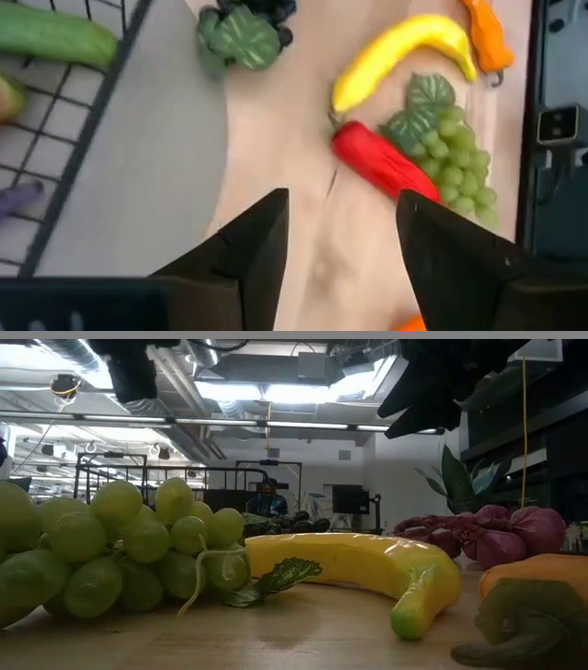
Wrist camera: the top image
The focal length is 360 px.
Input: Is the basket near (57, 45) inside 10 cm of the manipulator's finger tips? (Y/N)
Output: N
